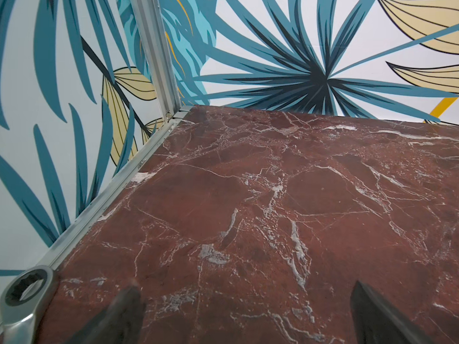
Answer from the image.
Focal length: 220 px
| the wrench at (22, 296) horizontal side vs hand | left |
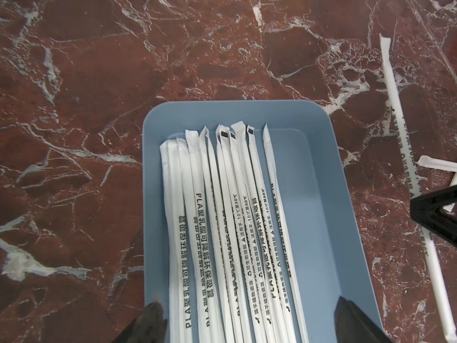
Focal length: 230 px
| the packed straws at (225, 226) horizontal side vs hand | left |
